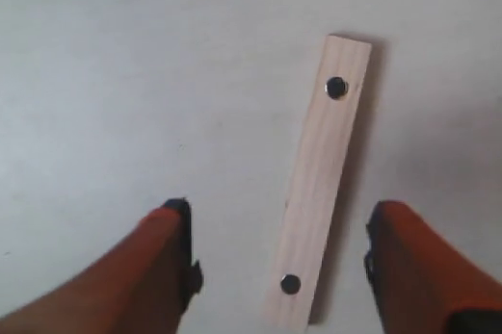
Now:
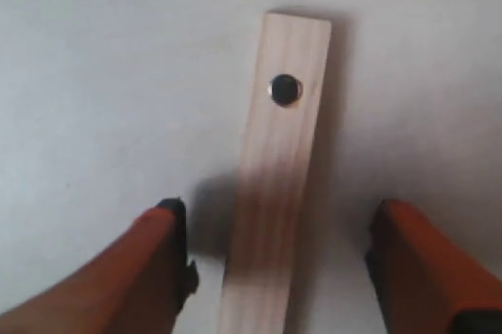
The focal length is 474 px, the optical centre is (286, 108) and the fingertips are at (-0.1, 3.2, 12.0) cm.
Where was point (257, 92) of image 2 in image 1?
[317, 88]
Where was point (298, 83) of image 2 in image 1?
[346, 83]
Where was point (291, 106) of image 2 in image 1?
[339, 99]
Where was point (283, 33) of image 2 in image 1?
[338, 49]
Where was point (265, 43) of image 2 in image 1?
[325, 55]
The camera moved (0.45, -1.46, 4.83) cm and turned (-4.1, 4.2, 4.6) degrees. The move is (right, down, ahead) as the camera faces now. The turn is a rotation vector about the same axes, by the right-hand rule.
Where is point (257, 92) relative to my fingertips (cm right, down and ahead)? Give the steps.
Same point in image 1: (317, 88)
Lens distortion: small
Corrected for the turn = (317, 88) rotated by (4.1, -4.2, -4.6) degrees = (279, 53)
Shift in y = 53 - 92 = -39 px
Pixels from centre = 53 - 108 = -55 px
Depth = (focal length × move down - pixels from centre × move ahead) / shift = (474 × (-1.46) - (-55) × 4.83) / (-39) = (-692.04 - (-265.65)) / (-39) = -426.39 / (-39) = 10.9 cm
Right of the camera = (x - centre x) × depth / focal length = (257 - 286) × 10.9 / 474 = -0.7 cm
Down from the camera = (y - centre y) × depth / focal length = (92 - 108) × 10.9 / 474 = -0.4 cm
Offset = (right, down, depth) - fingertips = (-0.7, -0.4, 10.9) - (-0.1, 3.2, 12.0) = (-0.6, -3.6, -1.1) cm
Between the fingers? no
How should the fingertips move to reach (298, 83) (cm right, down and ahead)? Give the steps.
Same point in image 1: (346, 83)
Lens distortion: small
Corrected for the turn = (346, 83) rotated by (4.1, -4.2, -4.6) degrees = (308, 46)
Shift in y = 46 - 83 = -37 px
Pixels from centre = 46 - 108 = -62 px
Depth = (focal length × move down - pixels from centre × move ahead) / shift = (474 × (-1.46) - (-62) × 4.83) / (-37) = (-692.04 - (-299.46)) / (-37) = -392.58 / (-37) = 10.6 cm
Right of the camera = (x - centre x) × depth / focal length = (298 - 286) × 10.6 / 474 = 0.3 cm
Down from the camera = (y - centre y) × depth / focal length = (83 - 108) × 10.6 / 474 = -0.6 cm
Offset = (right, down, depth) - fingertips = (0.3, -0.6, 10.6) - (-0.1, 3.2, 12.0) = (0.4, -3.8, -1.4) cm
Between the fingers? no
